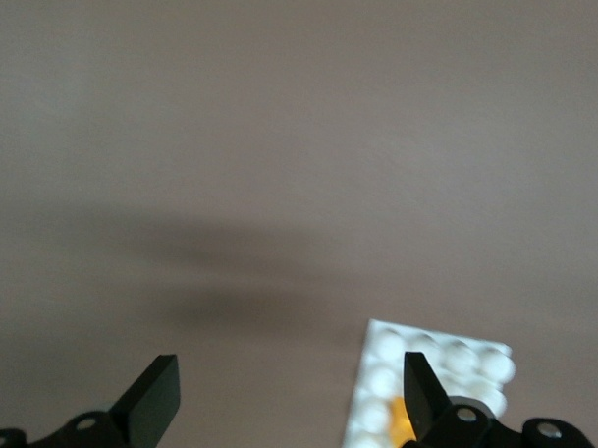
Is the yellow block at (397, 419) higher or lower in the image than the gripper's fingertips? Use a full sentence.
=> In the image, the yellow block at (397, 419) appears lower than the gripper's fingertips.
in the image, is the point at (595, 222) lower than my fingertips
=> No.
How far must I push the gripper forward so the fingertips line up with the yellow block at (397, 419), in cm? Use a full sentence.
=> The along-axis distance from the fingertips to the yellow block at (397, 419) works out to 15.8 centimeters.
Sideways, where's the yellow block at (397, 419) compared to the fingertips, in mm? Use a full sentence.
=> The off-center distance of the yellow block at (397, 419) from the gripper centerline is 80 millimeters to the right.
